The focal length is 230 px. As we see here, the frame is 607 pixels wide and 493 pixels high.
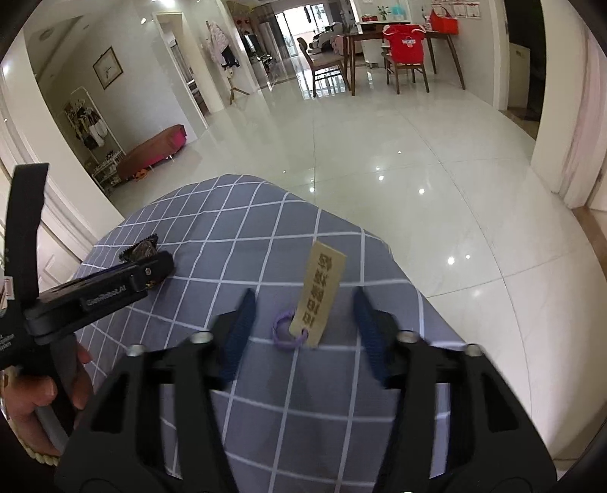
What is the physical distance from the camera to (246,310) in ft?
0.324

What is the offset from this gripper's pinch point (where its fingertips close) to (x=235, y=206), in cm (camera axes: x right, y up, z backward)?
(-6.4, 6.3, -6.9)

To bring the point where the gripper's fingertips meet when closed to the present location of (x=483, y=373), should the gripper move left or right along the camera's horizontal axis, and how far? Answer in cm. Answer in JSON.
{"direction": "right", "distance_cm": 5.7}

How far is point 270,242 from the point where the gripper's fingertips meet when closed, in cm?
5.1

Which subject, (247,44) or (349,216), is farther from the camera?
(247,44)

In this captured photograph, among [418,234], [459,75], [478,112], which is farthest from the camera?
[459,75]

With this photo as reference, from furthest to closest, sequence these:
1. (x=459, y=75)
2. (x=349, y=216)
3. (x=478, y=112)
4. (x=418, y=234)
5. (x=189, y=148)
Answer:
(x=189, y=148) → (x=459, y=75) → (x=478, y=112) → (x=349, y=216) → (x=418, y=234)

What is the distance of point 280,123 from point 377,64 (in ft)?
7.119

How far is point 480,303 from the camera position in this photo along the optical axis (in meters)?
0.643

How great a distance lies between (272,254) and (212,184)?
0.133 m

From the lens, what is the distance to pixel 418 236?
2.947ft

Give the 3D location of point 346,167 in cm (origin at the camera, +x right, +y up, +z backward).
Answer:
(23.4, 40.8, -131.7)

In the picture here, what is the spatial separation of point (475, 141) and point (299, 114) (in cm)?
160.8

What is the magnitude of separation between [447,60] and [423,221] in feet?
8.147

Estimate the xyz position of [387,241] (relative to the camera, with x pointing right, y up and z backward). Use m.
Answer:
(0.336, -0.020, -0.927)

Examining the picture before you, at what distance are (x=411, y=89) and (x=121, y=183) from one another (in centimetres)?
413.9

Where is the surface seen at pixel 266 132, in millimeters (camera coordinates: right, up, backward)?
(-363, 962, -1984)

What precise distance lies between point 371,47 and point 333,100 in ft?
5.377

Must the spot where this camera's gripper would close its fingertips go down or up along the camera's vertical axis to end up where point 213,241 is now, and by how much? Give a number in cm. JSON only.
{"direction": "up", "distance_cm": 3.3}

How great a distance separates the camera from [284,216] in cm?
17.2

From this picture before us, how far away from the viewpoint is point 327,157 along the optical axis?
1.431m

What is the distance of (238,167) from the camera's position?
1.706m

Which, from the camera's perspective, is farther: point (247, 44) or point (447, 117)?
point (247, 44)

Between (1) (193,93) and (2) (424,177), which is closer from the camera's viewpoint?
(2) (424,177)

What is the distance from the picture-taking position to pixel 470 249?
78.0 centimetres

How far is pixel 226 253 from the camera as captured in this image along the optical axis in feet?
0.537

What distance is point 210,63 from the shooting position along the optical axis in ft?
8.625
